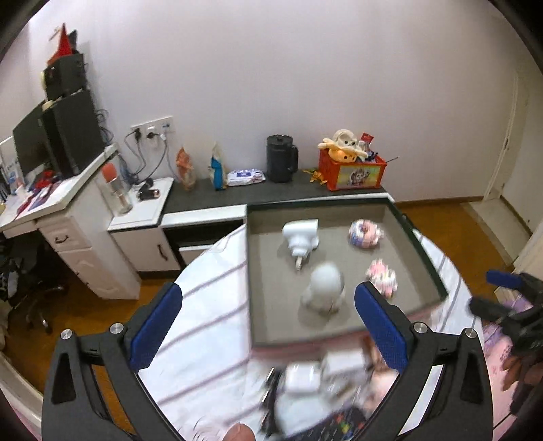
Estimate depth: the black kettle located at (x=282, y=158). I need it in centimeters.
97.0 cm.
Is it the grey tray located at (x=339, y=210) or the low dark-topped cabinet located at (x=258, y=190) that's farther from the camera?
The low dark-topped cabinet.
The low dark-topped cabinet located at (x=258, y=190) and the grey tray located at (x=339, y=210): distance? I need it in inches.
27.1 in.
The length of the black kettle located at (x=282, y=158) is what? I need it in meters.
0.248 m.
